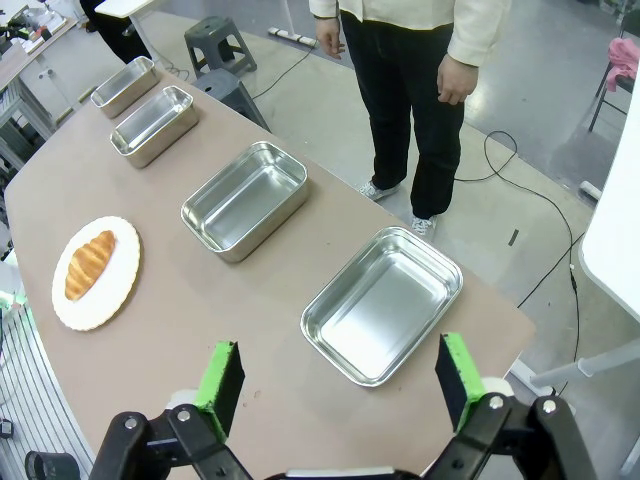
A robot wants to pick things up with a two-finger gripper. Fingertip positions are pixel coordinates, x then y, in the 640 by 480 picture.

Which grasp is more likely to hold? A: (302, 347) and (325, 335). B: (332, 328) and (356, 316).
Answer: A

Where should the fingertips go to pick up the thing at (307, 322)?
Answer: [[349, 248], [368, 292]]

